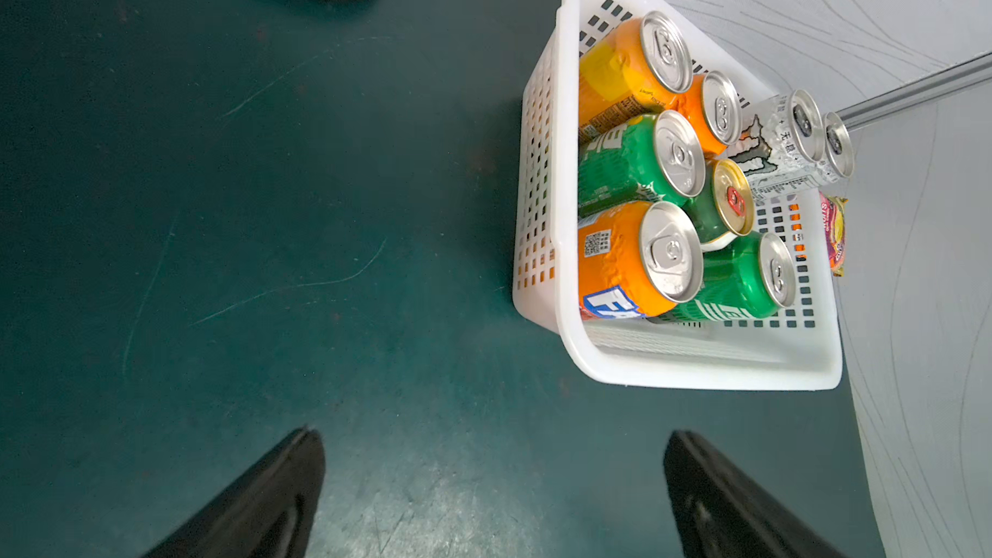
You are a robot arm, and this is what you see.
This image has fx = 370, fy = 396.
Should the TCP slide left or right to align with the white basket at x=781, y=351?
right
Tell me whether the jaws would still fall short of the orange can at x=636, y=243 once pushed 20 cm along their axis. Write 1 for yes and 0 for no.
0
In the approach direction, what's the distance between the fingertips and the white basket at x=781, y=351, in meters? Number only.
0.21
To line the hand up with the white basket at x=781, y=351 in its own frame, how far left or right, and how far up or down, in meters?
0.28 right, then 0.16 down
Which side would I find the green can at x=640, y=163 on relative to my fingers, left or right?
right
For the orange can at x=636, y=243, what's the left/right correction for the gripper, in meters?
0.07 right
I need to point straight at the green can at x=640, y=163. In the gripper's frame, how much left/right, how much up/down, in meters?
0.09 right, then 0.03 up
